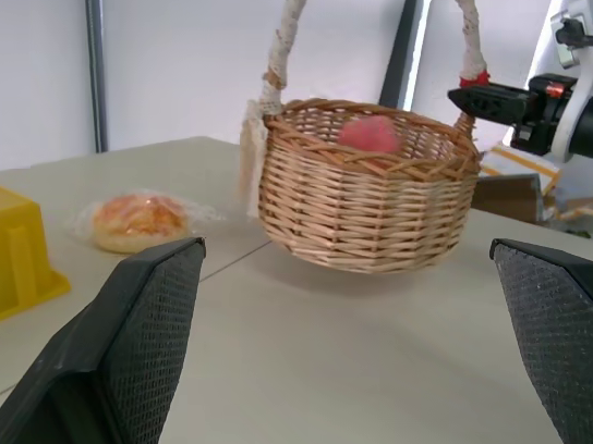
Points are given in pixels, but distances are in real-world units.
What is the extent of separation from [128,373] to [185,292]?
0.028 metres

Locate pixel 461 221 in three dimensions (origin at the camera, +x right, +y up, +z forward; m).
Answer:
(0.138, 0.000, 0.356)

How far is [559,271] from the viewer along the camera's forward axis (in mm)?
75

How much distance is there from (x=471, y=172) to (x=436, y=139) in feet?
0.296

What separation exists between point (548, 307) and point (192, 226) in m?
0.398

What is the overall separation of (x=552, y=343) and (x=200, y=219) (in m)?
0.415

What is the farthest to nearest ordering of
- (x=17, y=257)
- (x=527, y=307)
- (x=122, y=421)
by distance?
(x=17, y=257)
(x=527, y=307)
(x=122, y=421)

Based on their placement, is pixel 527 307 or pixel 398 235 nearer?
pixel 527 307

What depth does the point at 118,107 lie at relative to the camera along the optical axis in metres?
0.874

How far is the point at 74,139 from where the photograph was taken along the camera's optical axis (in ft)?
2.753

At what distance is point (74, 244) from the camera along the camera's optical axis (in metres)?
0.412

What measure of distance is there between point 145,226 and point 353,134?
0.217 meters

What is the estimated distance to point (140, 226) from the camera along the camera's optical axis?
39.8cm

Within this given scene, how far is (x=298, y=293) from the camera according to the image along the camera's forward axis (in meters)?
0.370

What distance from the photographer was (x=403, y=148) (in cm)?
44.1

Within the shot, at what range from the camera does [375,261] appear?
32.8cm

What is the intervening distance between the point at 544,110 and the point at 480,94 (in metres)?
0.052

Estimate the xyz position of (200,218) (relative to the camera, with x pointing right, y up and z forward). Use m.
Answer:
(-0.103, 0.004, 0.464)

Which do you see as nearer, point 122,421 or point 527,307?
point 122,421

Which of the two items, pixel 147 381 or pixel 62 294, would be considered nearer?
pixel 147 381

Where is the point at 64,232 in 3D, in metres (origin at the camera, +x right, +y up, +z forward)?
(-0.231, -0.010, 0.433)

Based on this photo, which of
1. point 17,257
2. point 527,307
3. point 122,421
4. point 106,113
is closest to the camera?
point 122,421

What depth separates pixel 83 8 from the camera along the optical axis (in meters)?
0.774
